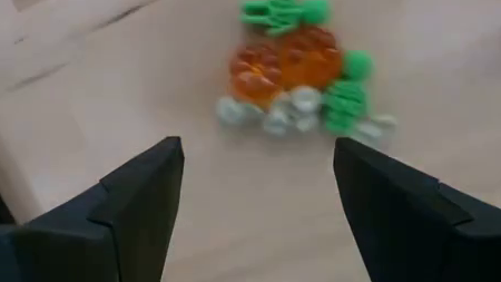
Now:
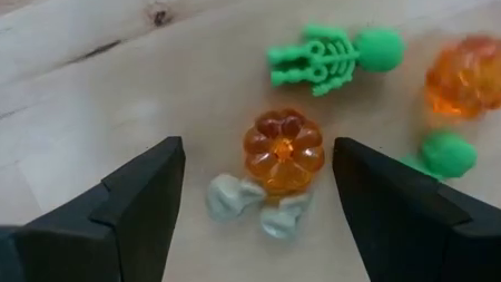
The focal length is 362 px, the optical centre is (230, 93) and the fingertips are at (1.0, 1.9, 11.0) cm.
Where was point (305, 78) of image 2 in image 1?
[268, 20]
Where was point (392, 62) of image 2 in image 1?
[322, 18]
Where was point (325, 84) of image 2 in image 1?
[279, 28]
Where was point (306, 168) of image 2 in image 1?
[274, 82]
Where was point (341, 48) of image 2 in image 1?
[289, 5]
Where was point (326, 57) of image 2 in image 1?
[280, 10]
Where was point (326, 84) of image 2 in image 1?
[280, 28]
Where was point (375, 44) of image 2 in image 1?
[312, 5]
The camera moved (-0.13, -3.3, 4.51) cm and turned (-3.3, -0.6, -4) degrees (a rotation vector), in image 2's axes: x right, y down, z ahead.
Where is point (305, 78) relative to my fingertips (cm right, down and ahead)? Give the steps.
Match in image 1: (268, 20)
Lens distortion: small
With the camera's turn undone = (268, 20) rotated by (3.3, 0.6, 4) degrees = (278, 1)
Parallax in y = 1 - 78 = -77 px
Pixels from centre = 1 - 93 = -92 px
Depth = (focal length * move down - pixels from centre * move ahead) / parallax = (362 * (-3.3) - (-92) * 4.51) / (-77) = (-1194.6 - (-414.92)) / (-77) = -779.68 / (-77) = 10.1 cm
Right of the camera = (x - centre x) * depth / focal length = (305 - 230) * 10.1 / 362 = 2.1 cm
Down from the camera = (y - centre y) * depth / focal length = (78 - 93) * 10.1 / 362 = -0.4 cm
Offset = (right, down, depth) - fingertips = (2.1, -0.4, 10.1) - (1.0, 1.9, 11.0) = (1.1, -2.3, -0.9) cm
Between the fingers? no
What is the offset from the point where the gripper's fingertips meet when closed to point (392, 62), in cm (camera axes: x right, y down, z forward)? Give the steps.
Match in image 1: (322, 18)
Lens distortion: small
With the camera's turn undone = (322, 18) rotated by (3.3, 0.6, 4) degrees = (333, 3)
Parallax in x = 333 - 392 = -59 px
Pixels from centre = 333 - 230 = 103 px
Depth = (focal length * move right - pixels from centre * move ahead) / parallax = (362 * (-0.13) - 103 * 4.51) / (-59) = (-47.06 - 464.53) / (-59) = -511.59 / (-59) = 8.7 cm
Right of the camera = (x - centre x) * depth / focal length = (392 - 230) * 8.7 / 362 = 3.9 cm
Down from the camera = (y - centre y) * depth / focal length = (62 - 93) * 8.7 / 362 = -0.7 cm
Offset = (right, down, depth) - fingertips = (3.9, -0.7, 8.7) - (1.0, 1.9, 11.0) = (2.9, -2.6, -2.3) cm
Between the fingers? no
